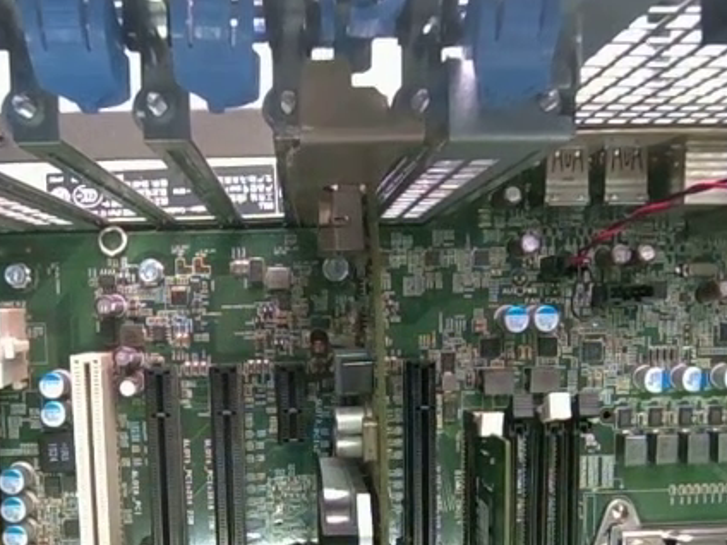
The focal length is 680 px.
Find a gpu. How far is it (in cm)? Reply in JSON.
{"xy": [348, 533], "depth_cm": 13.3}
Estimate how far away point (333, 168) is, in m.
0.129
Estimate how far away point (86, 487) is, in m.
0.208
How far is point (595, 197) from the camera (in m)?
0.204
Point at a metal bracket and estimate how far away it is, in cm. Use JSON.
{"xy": [338, 163], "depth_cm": 12.5}
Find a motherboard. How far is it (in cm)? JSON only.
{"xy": [595, 326], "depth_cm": 21.9}
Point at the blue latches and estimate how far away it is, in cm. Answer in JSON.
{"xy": [218, 33], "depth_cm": 9.0}
